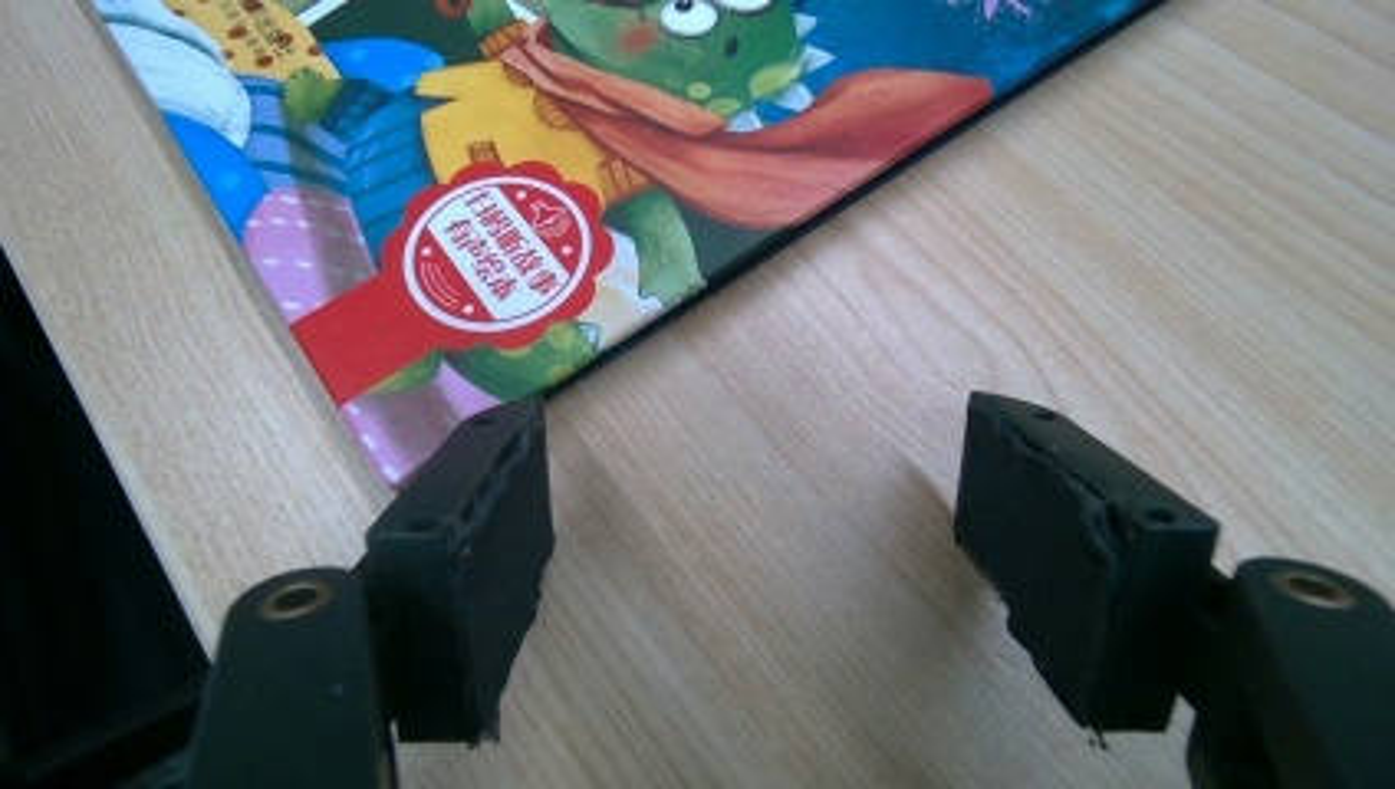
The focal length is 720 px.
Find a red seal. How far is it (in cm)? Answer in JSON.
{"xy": [501, 254], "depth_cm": 12.5}
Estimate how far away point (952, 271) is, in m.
0.127
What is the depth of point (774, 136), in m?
0.137
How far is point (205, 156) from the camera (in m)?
0.135
